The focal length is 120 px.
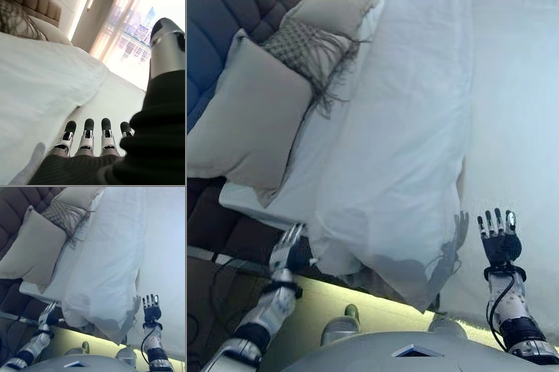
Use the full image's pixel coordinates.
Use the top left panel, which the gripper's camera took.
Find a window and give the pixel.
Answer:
(140,34)

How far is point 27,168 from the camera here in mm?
188

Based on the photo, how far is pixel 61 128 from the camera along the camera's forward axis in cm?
26.7

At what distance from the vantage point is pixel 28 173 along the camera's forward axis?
0.182 metres

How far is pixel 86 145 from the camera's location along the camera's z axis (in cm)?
9.6

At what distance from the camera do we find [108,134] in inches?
4.48

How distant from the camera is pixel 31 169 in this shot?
0.188 meters

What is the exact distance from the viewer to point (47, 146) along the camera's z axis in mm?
225
